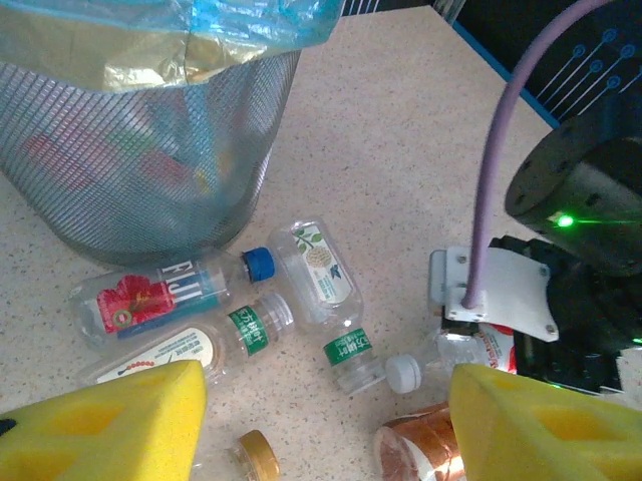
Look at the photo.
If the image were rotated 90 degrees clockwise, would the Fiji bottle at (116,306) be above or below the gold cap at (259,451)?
above
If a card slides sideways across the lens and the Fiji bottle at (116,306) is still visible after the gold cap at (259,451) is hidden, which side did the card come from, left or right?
right
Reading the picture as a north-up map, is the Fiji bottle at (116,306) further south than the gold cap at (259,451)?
no
